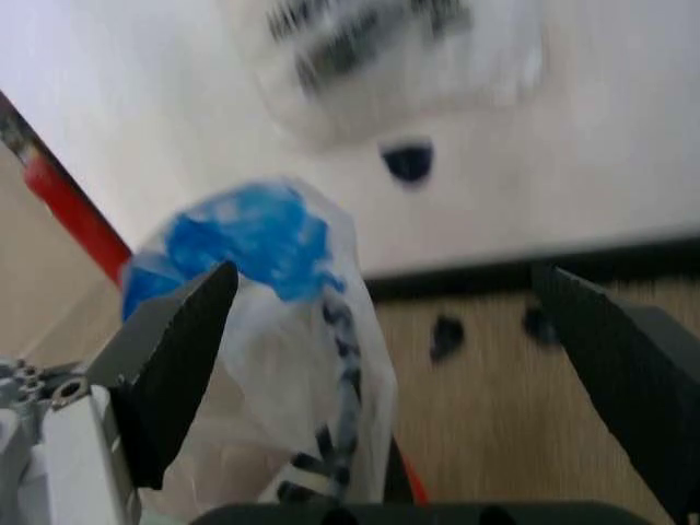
- Okay, pixel (x=474, y=63) versus pixel (x=276, y=162): which one's closer to the camera?
= pixel (x=474, y=63)
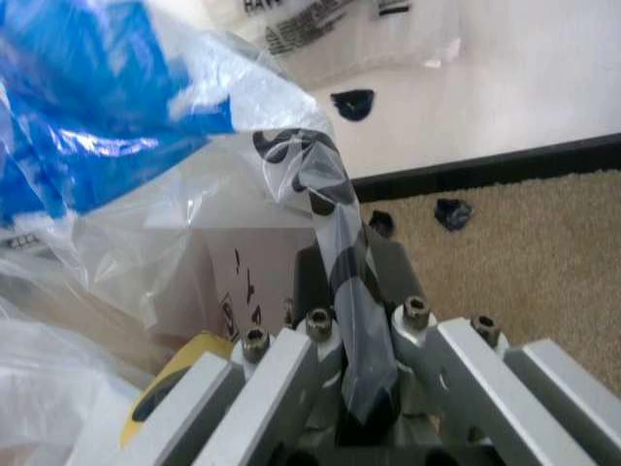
- Okay, pixel (x=286, y=36) versus pixel (x=433, y=259): which one's closer to the camera?
= pixel (x=286, y=36)
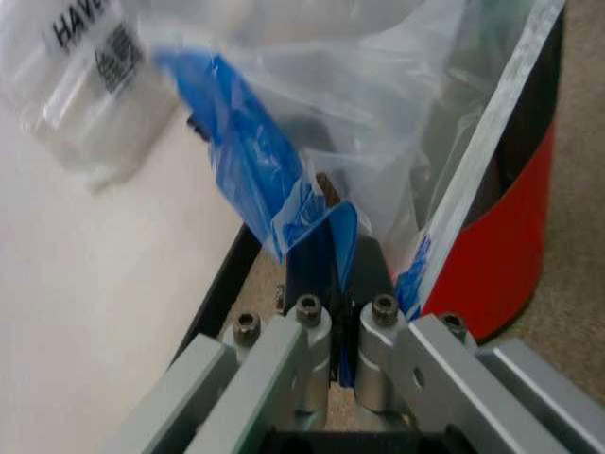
- Okay, pixel (x=191, y=158) versus pixel (x=252, y=161): which one's closer to the camera?
= pixel (x=252, y=161)
